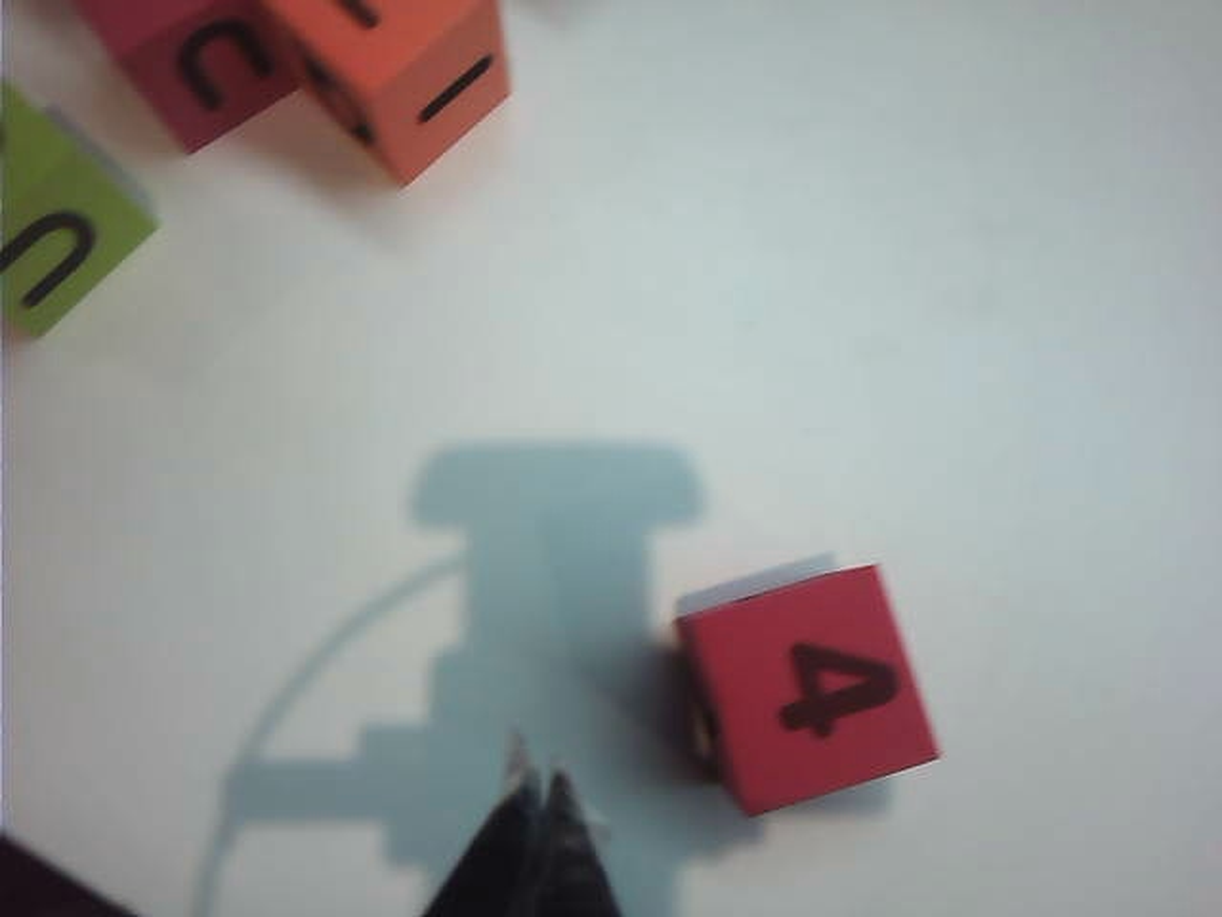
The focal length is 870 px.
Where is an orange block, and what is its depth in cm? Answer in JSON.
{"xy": [409, 71], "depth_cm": 25.0}
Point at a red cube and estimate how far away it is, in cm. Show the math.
Position in the image: (804, 677)
Opposite edges: (777, 589), (838, 790)
Size in pixels = √((838 − 777)² + (790 − 589)²) = 210 px
True size ≈ 5.1 cm
Distance = focal length × true size ÷ size in pixels = 870 × 5.1 ÷ 210 = 21.1 cm
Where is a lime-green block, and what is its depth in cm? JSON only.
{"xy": [73, 224], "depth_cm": 25.8}
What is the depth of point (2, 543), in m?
0.265
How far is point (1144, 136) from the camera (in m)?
0.308
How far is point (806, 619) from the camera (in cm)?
22.3
